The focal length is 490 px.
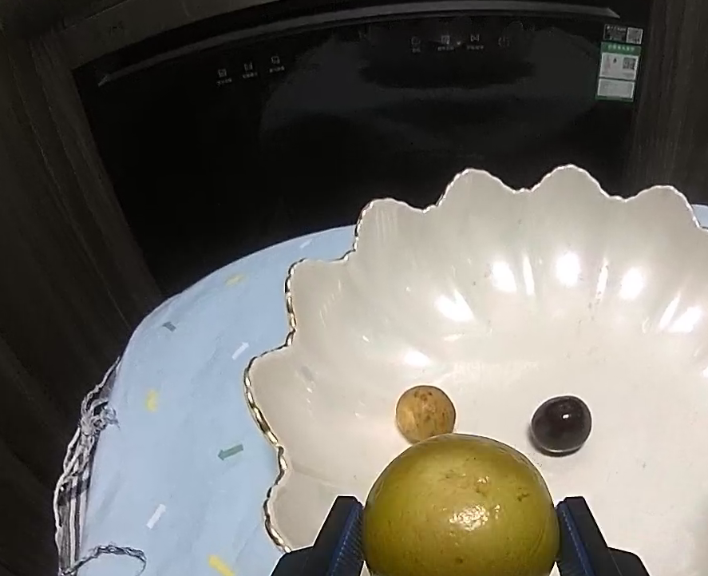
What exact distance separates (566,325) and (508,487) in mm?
194

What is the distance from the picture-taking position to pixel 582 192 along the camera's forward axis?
0.273m

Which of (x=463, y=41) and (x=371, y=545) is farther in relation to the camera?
(x=463, y=41)

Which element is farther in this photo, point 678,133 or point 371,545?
point 678,133

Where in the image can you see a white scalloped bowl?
(625, 288)

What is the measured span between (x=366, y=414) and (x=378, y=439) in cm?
1.3

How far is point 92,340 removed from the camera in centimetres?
53.8

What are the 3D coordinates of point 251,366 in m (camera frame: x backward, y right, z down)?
(-0.187, -0.040, 0.029)

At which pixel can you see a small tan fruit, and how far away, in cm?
(425, 413), 21.1 cm

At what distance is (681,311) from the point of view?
0.789 ft

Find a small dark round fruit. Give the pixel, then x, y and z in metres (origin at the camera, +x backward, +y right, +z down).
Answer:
(561, 425), at (-0.192, 0.089, 0.058)

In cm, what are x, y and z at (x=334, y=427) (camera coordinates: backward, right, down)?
(-20.6, -1.0, 5.9)

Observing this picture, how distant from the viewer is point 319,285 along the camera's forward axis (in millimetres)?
235

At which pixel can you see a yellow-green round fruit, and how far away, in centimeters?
(461, 531), 8.4 centimeters

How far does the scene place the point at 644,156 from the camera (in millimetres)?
474

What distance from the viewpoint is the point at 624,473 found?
186 millimetres

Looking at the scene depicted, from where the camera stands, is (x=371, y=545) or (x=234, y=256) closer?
(x=371, y=545)

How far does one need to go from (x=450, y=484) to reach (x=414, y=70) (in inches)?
17.27

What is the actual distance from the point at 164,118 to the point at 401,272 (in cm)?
36.9

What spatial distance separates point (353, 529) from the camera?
97mm

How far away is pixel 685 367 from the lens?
0.222 meters
